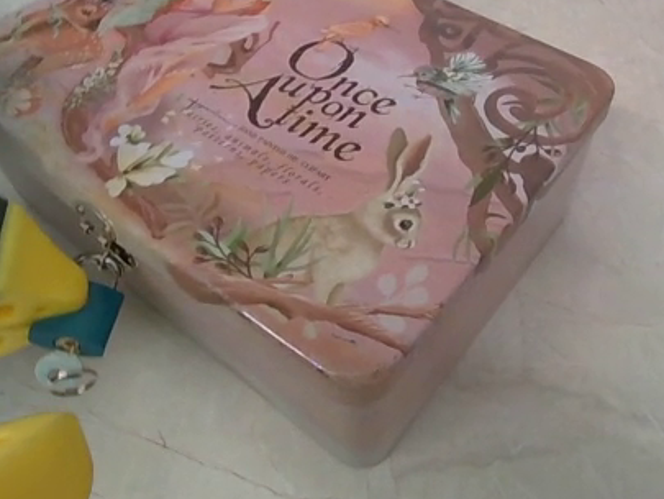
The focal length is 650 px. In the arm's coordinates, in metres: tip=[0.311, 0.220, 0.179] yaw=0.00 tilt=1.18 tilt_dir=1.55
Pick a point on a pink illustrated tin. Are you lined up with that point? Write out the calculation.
Pink illustrated tin: at (332, 158)
Going straight down, the gripper lands: below the image
Error right in the image ≈ -0.024 m
Error up in the image ≈ 0.136 m
Image right, in the arm's axes = (cos(yaw), sin(yaw)) = (cos(0.00), sin(0.00)) = (1.000, 0.000)
Image up, in the arm's axes = (-sin(yaw), cos(yaw)) = (0.000, 1.000)
Move = error right * image right + error up * image up = -0.024 * (1.000, 0.000) + 0.136 * (0.000, 1.000) = (-0.024, 0.136) m
New position = tip + move = (0.311, 0.220) + (-0.024, 0.136) = (0.287, 0.356) m
Distance to move = sqrt((-0.024)^2 + 0.136^2) = 0.138 m
Lined up (within 0.02 m)? 0.138 >= 0.02, so no
